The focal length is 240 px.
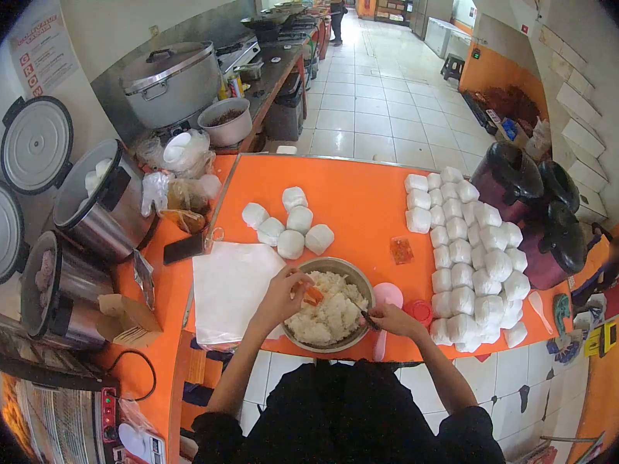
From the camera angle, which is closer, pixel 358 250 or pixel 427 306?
pixel 427 306

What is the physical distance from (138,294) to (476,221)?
1.074 metres

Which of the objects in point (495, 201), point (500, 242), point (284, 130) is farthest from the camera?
point (284, 130)

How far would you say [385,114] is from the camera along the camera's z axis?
2283mm

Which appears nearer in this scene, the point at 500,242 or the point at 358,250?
the point at 500,242

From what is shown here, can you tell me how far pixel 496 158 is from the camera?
0.574 metres

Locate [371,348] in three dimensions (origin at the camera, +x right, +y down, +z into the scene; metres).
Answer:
(0.153, 0.289, 0.528)

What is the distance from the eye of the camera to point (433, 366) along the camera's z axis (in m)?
0.356

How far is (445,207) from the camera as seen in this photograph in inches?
26.53

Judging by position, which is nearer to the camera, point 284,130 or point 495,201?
point 495,201

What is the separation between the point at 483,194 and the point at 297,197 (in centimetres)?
61.3

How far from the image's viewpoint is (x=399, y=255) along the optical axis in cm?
66.4

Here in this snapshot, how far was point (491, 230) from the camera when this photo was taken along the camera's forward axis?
0.505 metres

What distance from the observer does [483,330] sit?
465 mm

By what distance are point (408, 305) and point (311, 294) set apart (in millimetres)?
282

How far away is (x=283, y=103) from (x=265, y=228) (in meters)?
1.448

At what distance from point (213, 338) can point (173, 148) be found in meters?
0.622

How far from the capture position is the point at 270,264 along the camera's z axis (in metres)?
0.637

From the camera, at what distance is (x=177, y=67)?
2.231ft

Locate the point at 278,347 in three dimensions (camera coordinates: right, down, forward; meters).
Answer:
(-0.079, 0.291, 0.550)

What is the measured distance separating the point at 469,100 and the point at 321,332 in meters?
3.673

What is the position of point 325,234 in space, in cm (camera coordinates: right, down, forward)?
(4.5, 0.6, 67.3)

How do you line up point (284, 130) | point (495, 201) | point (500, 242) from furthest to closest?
point (284, 130) > point (495, 201) > point (500, 242)
